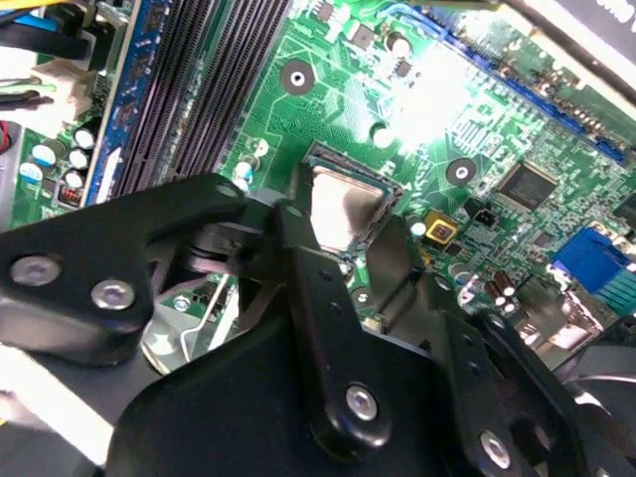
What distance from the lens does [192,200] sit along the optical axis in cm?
9.8

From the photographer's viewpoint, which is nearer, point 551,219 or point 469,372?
point 469,372

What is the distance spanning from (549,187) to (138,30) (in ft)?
0.528

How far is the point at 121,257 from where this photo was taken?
0.072 metres

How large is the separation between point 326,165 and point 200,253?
6.5 centimetres

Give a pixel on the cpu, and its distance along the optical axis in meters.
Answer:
(348, 204), 0.160 meters

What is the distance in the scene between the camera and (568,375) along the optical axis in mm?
150

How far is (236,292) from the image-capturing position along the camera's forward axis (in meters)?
0.183

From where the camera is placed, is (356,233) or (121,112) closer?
(121,112)

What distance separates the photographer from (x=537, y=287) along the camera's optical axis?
186mm

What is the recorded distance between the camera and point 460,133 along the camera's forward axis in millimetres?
152

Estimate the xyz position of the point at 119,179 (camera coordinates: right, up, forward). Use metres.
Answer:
(-0.076, 0.022, 0.150)

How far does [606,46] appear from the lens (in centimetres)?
7.0

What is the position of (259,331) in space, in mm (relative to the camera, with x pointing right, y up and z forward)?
(-11, -19, 77)

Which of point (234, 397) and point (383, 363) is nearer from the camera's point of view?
point (234, 397)

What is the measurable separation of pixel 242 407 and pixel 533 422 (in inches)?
3.08

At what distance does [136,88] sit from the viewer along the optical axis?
125mm

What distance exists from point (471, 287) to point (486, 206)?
1.87 inches
